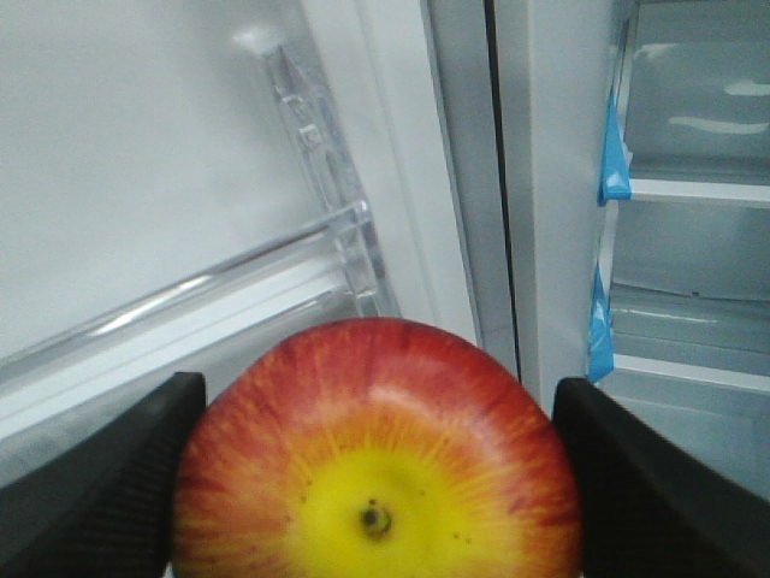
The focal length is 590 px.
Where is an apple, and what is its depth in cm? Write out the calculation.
Position in the image: (375, 450)
Edge pixels: (185, 447), (562, 447)
Span in the image = 562 − 185 = 377 px
Real span ≈ 6.2 cm
Distance = focal length × real span / span in the image = 590 × 6.2 / 377 = 9.7 cm
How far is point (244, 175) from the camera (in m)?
0.221
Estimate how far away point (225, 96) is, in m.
0.201
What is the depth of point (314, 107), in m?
0.189
